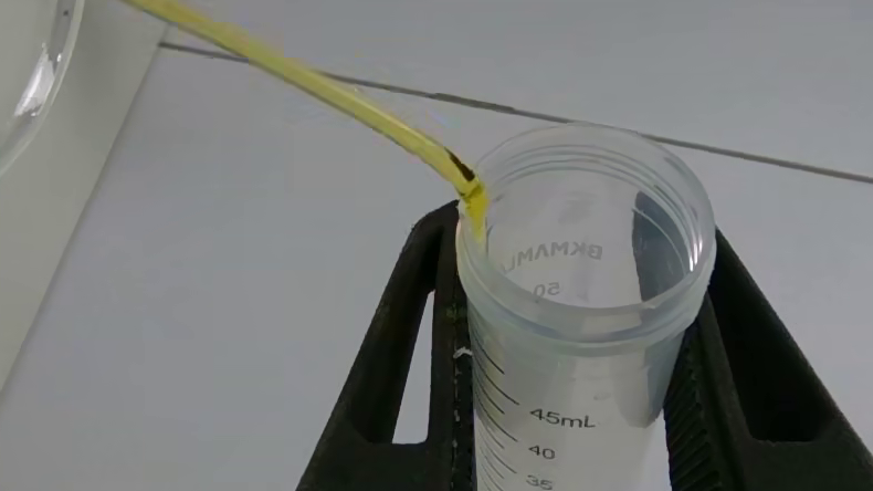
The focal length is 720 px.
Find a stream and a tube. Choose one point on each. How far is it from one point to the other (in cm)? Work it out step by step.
Stream: pixel (175, 17), depth ≈ 37.3 cm
Tube: pixel (561, 398), depth ≈ 13.7 cm
Offset across the image ≈ 23.6 cm
Depth offset = 37.3 - 13.7 = 23.6 cm
Straight-line distance = sqrt(offset across the image^2 + depth offset^2) = sqrt(23.6^2 + 23.6^2) = 33.4 cm
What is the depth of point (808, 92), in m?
0.439
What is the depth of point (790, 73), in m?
0.445
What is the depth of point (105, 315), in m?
0.313
